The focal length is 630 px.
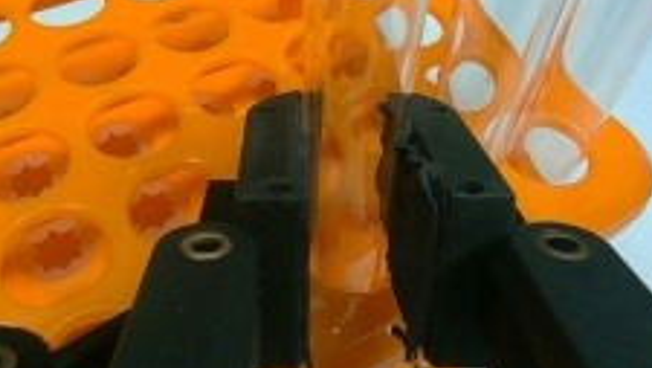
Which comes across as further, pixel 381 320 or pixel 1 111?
pixel 1 111

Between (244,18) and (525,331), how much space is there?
0.339 feet

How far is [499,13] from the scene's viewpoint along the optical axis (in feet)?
0.252

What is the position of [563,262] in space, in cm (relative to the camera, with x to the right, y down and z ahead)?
(2.5, 0.8, 7.0)

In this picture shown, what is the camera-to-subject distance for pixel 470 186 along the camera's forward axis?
0.075 m

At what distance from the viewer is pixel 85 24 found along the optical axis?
14.1 centimetres

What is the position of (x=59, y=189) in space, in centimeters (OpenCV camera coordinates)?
(-4.9, 0.1, 11.3)

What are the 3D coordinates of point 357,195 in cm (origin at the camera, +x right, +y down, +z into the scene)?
(0.4, 0.1, 7.9)

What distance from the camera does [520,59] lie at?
8.1cm

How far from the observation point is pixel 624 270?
0.069m

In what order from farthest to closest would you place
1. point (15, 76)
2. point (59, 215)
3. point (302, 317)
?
point (15, 76) > point (59, 215) > point (302, 317)

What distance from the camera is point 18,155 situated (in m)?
0.119

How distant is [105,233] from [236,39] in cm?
5.6

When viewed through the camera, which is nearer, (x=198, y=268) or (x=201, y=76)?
(x=198, y=268)

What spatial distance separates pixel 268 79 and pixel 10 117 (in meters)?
0.054

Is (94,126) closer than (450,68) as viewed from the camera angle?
No

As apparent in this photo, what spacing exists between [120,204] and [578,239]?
0.076 metres

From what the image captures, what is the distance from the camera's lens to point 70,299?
0.089 m

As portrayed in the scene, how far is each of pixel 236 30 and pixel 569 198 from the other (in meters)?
0.080

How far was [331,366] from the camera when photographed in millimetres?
87

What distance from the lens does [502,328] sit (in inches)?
2.94

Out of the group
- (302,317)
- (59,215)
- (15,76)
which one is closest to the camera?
(302,317)
